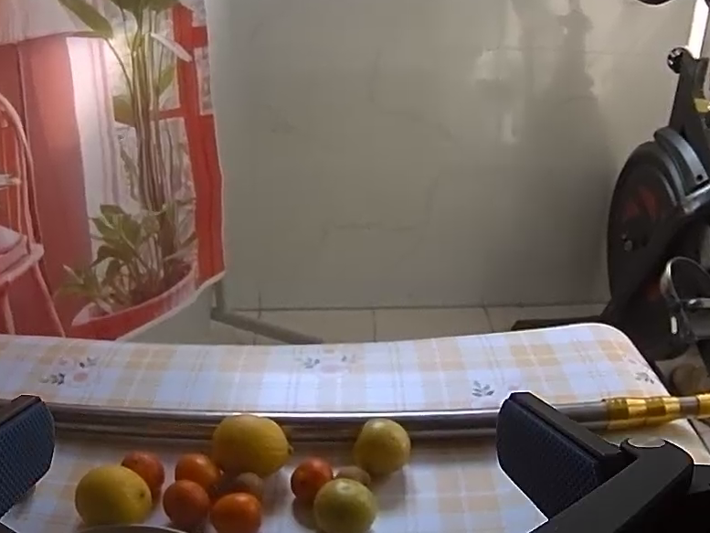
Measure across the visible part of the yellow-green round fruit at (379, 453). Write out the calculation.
Physical size ~ 4.7 cm
Endpoints: (370, 473), (395, 422)
Apparent size = sqrt((395 - 370)**2 + (473 - 422)**2) = 57 px
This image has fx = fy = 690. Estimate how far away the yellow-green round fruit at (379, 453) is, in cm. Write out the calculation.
Depth = focal length * physical size / apparent size = 690 * 4.7 / 57 = 56.9 cm
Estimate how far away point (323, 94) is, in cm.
157.8
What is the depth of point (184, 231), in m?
1.445
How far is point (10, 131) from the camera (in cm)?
104.2
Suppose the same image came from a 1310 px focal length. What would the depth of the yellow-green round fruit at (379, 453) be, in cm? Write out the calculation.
Depth = focal length * physical size / apparent size = 1310 * 4.7 / 57 = 108.0 cm
